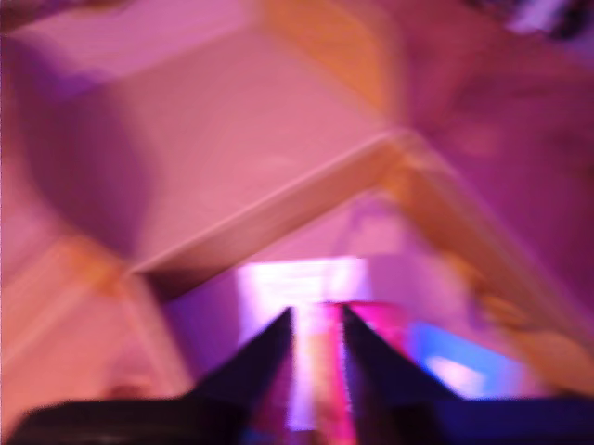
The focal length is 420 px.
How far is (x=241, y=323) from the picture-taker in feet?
0.939

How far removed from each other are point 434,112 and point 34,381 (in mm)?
362

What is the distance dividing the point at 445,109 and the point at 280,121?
15.7cm

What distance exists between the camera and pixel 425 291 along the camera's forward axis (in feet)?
0.977

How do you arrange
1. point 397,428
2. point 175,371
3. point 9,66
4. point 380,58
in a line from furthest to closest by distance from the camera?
point 9,66 > point 380,58 > point 175,371 > point 397,428

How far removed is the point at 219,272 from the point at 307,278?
0.063 metres

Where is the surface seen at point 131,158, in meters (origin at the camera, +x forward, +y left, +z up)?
(0.293, 0.117, 0.047)

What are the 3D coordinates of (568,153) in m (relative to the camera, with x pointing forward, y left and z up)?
(0.350, -0.223, 0.060)

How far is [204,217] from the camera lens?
9.99 inches

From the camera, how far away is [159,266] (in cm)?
24.2

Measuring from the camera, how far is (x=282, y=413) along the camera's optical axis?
10.3 cm

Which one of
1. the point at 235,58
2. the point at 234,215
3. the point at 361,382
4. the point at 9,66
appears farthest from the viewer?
the point at 235,58

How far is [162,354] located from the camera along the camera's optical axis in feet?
0.701

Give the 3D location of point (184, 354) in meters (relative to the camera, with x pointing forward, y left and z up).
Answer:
(0.243, 0.067, -0.074)

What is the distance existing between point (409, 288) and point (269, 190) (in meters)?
0.124

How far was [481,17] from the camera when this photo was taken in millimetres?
417

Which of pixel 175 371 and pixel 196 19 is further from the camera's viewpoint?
pixel 196 19

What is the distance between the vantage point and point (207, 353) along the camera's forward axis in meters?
0.277

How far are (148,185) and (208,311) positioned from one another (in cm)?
9.3

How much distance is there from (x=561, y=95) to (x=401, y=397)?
0.397 m

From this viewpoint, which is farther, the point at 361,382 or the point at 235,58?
the point at 235,58

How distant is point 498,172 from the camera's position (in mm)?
340
